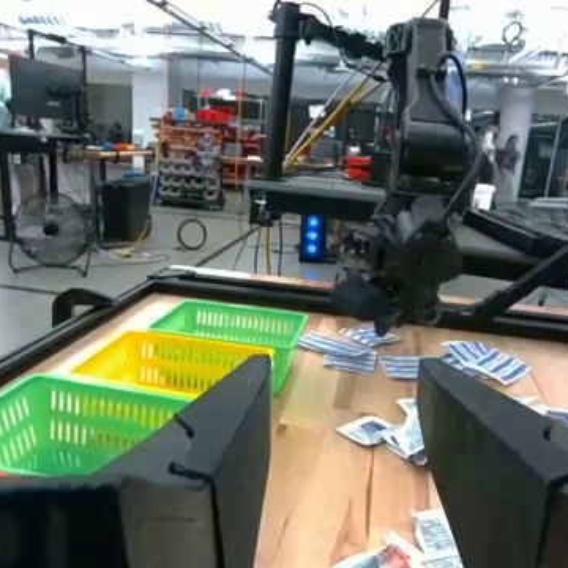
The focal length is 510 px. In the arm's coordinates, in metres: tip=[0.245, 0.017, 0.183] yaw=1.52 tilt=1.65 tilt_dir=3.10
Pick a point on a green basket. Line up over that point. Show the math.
Green basket: at (57, 425)
Spot straight below the gripper: below the image
Error right in the image ~ -0.183 m
Error up in the image ~ 0.241 m
Image right, in the arm's axes = (cos(yaw), sin(yaw)) = (cos(1.52), sin(1.52)) = (0.051, 0.999)
Image up, in the arm's axes = (-sin(yaw), cos(yaw)) = (-0.999, 0.051)
Move = error right * image right + error up * image up = -0.183 * (0.051, 0.999) + 0.241 * (-0.999, 0.051) = (-0.250, -0.171) m
Target = tip + move = (0.245, 0.017) + (-0.250, -0.171) = (-0.005, -0.154) m
Distance to move = sqrt((-0.250)**2 + (-0.171)**2) = 0.303 m
Lined up already (within 0.02 m)? 0.303 >= 0.02, so no
